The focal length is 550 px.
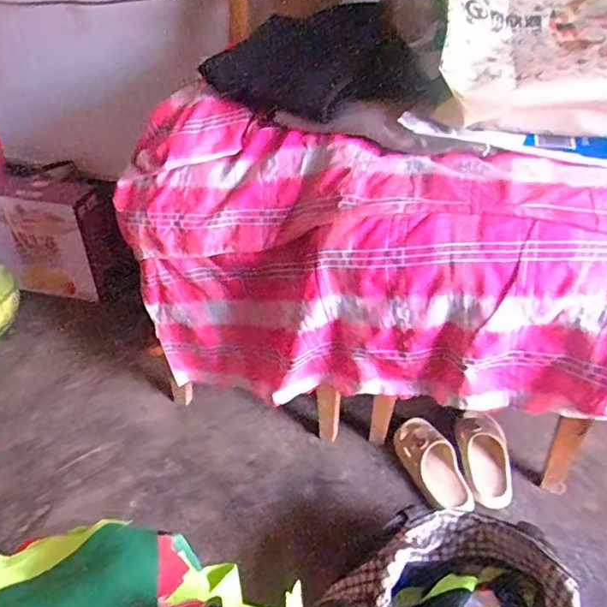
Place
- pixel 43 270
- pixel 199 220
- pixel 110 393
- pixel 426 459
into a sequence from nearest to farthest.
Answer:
pixel 199 220
pixel 426 459
pixel 110 393
pixel 43 270

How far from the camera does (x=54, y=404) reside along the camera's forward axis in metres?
1.225

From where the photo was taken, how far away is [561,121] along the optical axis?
0.829 m

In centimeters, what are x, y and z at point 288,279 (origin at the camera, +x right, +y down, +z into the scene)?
(-2.4, -4.0, 91.7)

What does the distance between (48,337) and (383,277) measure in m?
0.954

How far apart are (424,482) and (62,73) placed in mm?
1363

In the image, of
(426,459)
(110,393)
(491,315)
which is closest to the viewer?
(491,315)

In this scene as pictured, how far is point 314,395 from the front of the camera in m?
1.158

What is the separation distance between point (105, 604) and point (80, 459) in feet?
2.264

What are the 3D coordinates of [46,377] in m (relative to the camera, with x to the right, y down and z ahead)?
(-0.596, 0.172, 1.281)

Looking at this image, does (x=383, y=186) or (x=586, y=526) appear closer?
(x=383, y=186)

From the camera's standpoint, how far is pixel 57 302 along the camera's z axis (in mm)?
1446

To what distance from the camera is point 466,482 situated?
42.95 inches

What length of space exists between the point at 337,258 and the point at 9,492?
0.800 meters

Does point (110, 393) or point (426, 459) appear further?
point (110, 393)

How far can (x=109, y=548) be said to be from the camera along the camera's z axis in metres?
0.536

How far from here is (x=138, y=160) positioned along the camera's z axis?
3.195 feet

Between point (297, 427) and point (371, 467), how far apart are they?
182 mm

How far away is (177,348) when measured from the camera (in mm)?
1109

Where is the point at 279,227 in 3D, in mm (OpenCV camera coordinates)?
(-39, -123, 885)

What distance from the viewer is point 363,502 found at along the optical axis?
107.8 centimetres

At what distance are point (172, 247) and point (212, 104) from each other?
259 millimetres

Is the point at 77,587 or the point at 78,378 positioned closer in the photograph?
the point at 77,587
